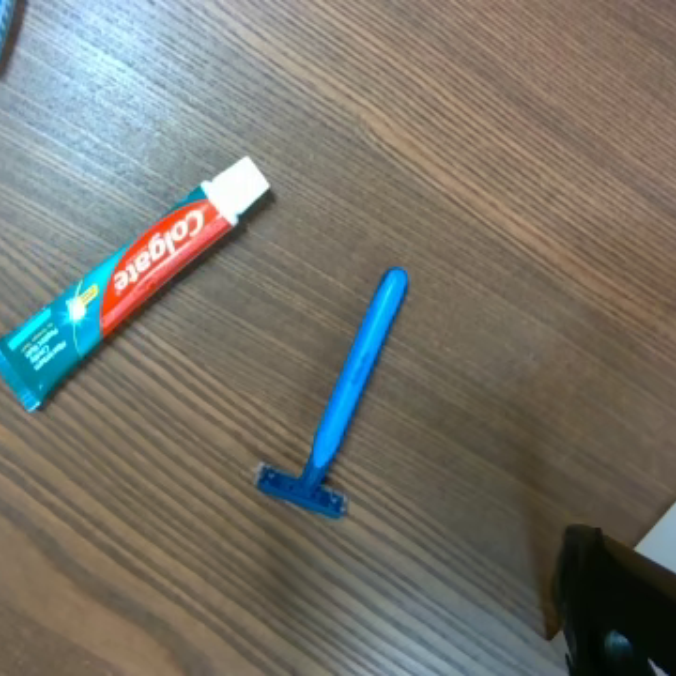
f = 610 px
Operator: To separate the toothpaste tube from the gripper, is it good advice to move the toothpaste tube toward the camera image's right?
Robot: No.
Operator: To hold on to the toothpaste tube with a single half-width crop, which side should I cut away, left or right?
Robot: Right.
